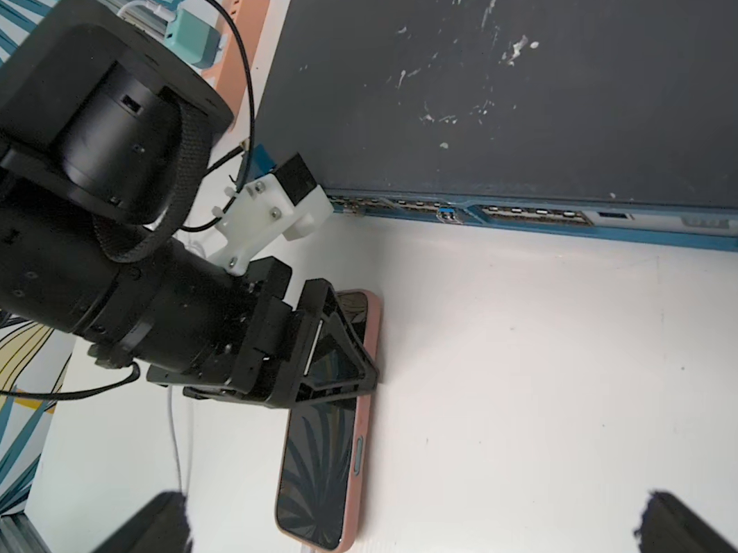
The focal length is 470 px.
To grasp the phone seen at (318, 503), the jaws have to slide left.
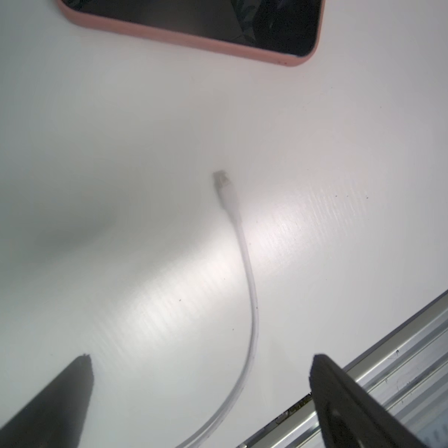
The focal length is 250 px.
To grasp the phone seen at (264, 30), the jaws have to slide right.
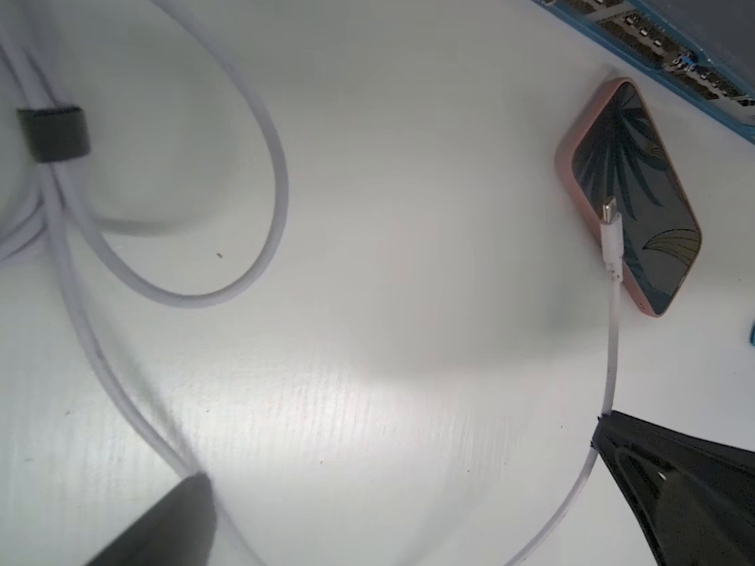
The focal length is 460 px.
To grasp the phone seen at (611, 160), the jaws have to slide right.
